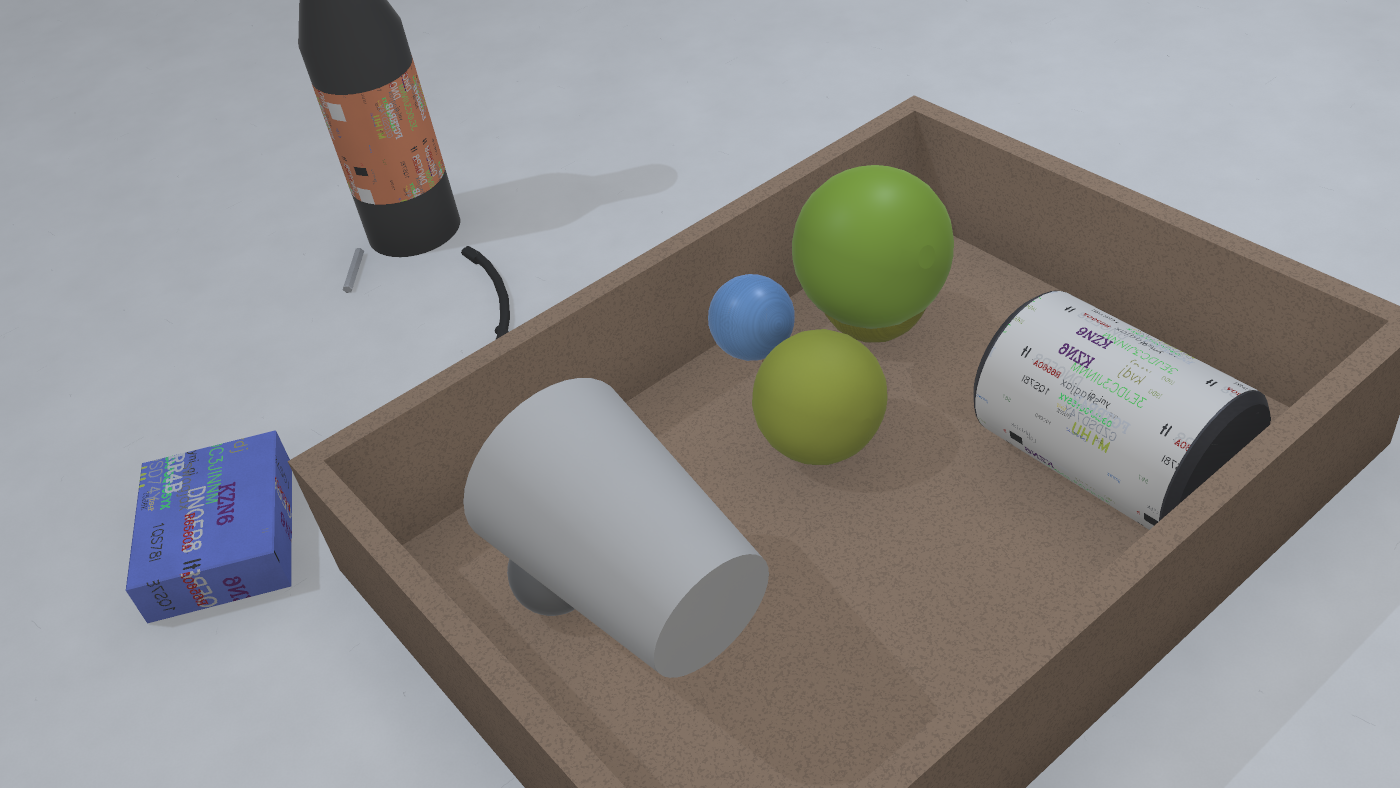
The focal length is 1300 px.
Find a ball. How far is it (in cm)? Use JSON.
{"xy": [750, 316], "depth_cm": 62.4}
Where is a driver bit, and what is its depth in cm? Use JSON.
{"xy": [353, 270], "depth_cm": 80.5}
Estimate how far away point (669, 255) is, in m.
0.658
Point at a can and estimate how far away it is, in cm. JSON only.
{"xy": [1112, 405], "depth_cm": 55.2}
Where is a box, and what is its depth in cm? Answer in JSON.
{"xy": [211, 527], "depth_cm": 62.4}
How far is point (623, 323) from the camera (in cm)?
66.0
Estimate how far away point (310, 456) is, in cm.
58.0
